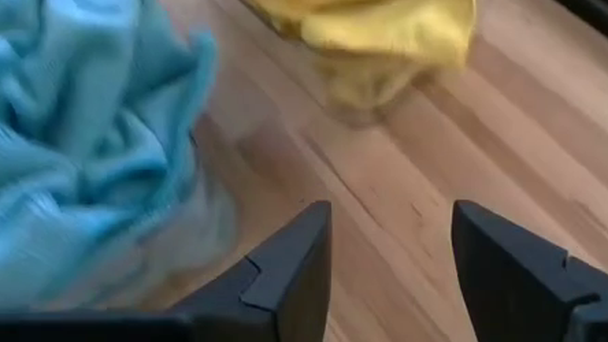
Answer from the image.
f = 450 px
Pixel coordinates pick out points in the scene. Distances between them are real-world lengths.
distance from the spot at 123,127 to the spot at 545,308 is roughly 8 in
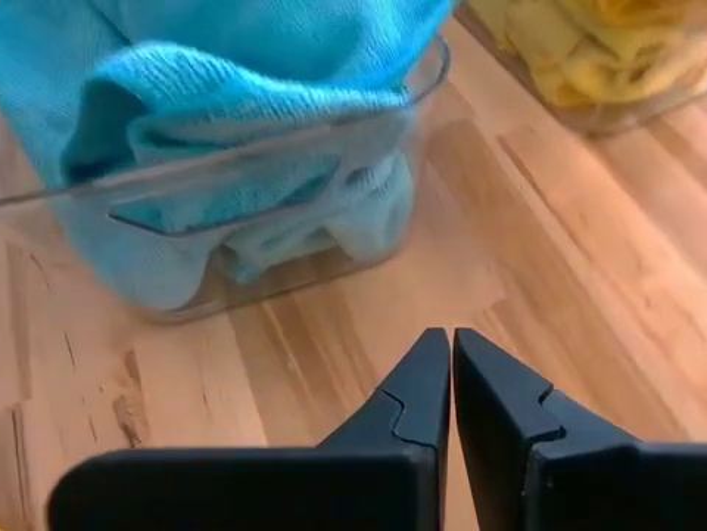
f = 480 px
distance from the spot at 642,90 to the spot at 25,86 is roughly 12 in
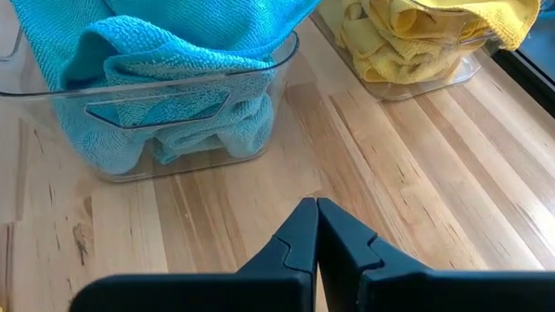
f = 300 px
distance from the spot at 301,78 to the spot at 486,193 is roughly 8 in
